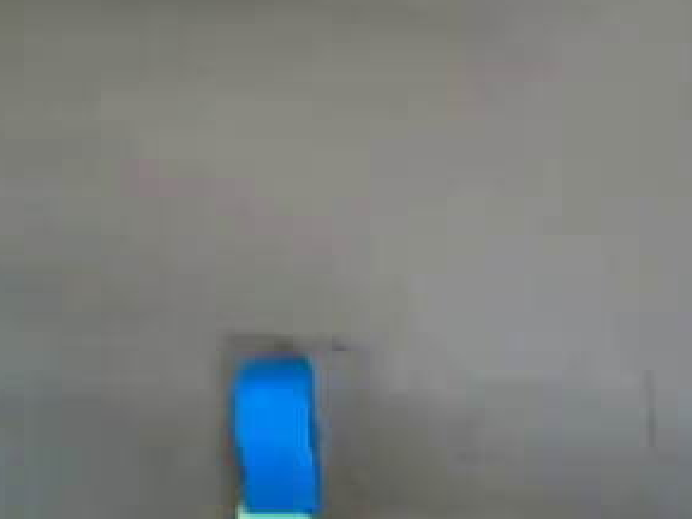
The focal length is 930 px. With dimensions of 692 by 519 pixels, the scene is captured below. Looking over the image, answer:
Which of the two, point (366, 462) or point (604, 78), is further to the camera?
point (366, 462)

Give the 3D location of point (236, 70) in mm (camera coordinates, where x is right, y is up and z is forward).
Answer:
(-29, 51, 259)

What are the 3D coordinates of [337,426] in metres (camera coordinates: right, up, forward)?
(-0.002, -0.050, 0.276)

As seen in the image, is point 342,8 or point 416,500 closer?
point 342,8

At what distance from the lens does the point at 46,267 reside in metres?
0.272

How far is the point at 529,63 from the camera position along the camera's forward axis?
25.3 centimetres

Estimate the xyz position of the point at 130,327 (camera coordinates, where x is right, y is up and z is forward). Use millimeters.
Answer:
(-61, -20, 274)

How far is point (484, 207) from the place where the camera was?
261mm

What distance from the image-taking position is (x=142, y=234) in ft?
0.883

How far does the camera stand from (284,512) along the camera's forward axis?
26.0 cm

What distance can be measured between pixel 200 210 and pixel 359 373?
6.5 centimetres

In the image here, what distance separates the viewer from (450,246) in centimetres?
26.4

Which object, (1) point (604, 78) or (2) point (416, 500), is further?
(2) point (416, 500)

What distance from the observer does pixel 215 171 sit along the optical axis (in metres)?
0.264

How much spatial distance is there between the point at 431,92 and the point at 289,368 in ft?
0.280

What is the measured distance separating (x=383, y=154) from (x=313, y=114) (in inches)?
0.86

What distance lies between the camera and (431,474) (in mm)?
277

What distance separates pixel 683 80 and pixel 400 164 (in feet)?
0.268

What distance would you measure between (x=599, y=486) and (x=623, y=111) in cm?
11.2

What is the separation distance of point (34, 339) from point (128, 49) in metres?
0.087

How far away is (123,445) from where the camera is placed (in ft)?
0.921
